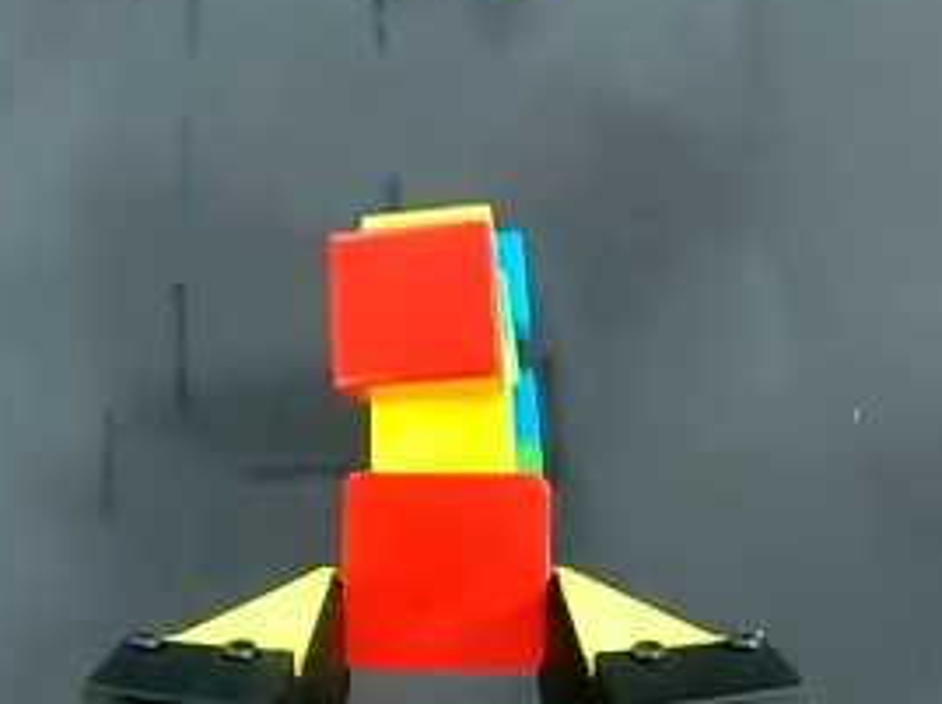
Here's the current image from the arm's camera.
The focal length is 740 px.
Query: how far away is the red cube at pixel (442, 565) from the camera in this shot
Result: 4.1 inches
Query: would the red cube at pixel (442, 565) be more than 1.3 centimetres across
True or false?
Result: true
